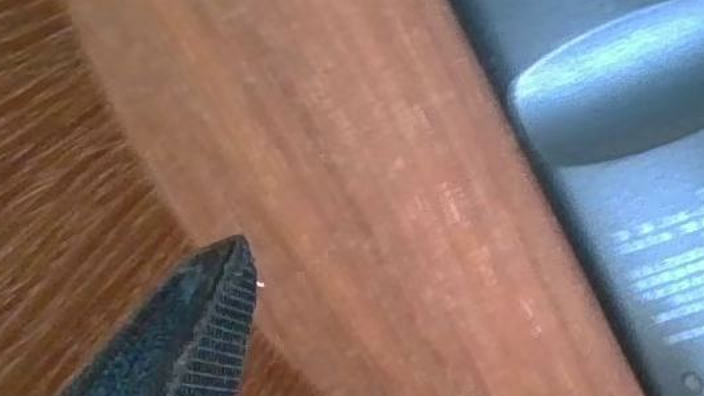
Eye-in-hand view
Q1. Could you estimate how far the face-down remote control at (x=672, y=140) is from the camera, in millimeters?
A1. 145 mm

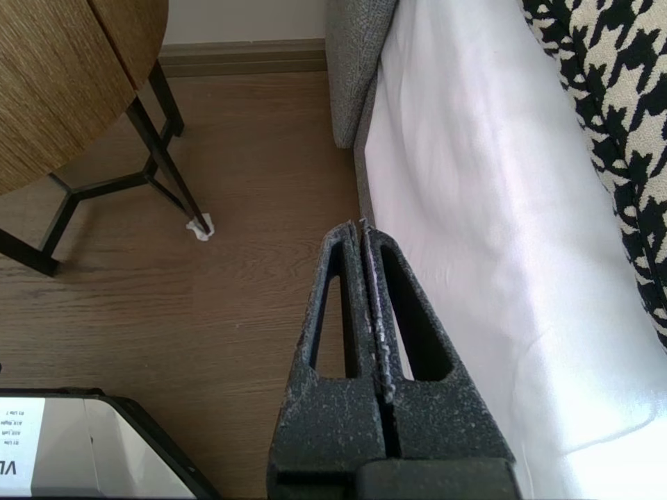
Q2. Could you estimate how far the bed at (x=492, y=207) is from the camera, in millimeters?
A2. 198 mm

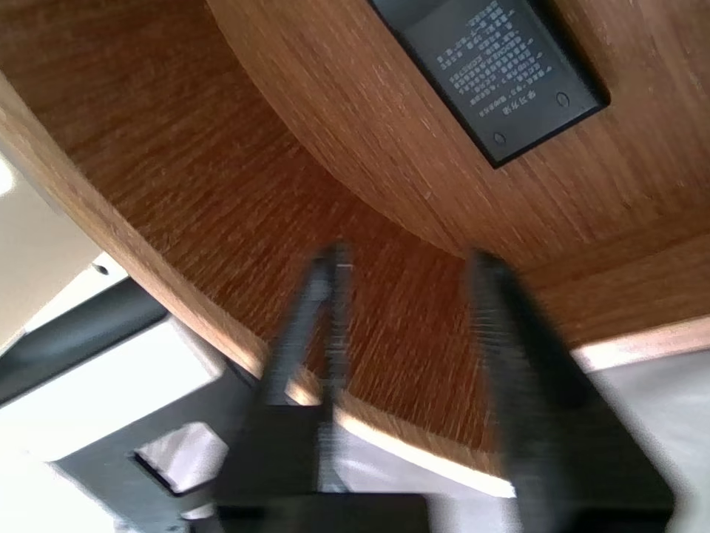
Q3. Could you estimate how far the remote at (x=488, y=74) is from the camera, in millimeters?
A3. 182 mm

